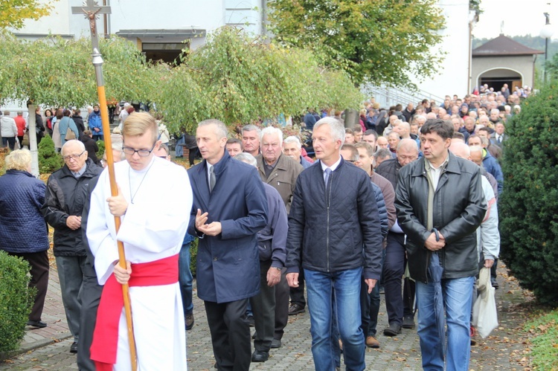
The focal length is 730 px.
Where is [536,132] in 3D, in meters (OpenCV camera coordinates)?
(2.74, -0.56, 7.77)

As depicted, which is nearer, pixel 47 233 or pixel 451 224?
pixel 451 224

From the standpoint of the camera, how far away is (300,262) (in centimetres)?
585

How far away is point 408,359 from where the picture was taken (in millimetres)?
6852

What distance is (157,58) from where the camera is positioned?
115 feet

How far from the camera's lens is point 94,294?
5.13m

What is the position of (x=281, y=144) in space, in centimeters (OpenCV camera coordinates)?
(3, -45, 812)

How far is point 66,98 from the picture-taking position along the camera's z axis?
63.7ft

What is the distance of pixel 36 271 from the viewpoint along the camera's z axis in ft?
26.6

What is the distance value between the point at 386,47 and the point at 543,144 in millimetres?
21445

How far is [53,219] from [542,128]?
5.09 m

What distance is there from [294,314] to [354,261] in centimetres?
326

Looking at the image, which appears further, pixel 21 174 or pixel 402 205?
pixel 21 174

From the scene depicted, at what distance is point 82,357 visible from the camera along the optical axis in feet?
16.6

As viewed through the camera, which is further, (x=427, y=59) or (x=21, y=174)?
(x=427, y=59)

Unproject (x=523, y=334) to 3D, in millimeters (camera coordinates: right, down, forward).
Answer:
(2565, 1561, 7680)

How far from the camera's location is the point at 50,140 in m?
22.7

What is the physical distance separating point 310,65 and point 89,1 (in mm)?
12455

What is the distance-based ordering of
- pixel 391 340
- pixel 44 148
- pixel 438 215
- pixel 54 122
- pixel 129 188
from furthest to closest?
pixel 54 122
pixel 44 148
pixel 391 340
pixel 438 215
pixel 129 188

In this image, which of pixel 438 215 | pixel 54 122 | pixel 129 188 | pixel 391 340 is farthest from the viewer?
pixel 54 122

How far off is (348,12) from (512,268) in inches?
825

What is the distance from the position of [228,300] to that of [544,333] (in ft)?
11.7

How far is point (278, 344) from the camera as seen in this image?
7270mm
